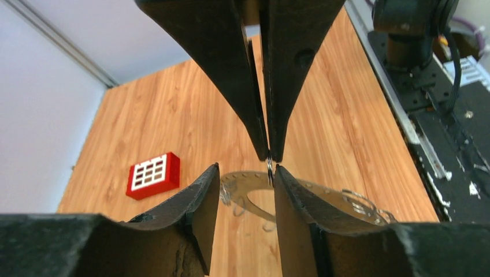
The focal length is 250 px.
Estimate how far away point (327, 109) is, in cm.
42.8
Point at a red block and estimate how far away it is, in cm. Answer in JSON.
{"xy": [153, 178], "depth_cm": 45.1}
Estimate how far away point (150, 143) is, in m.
0.558
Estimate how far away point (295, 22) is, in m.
0.074
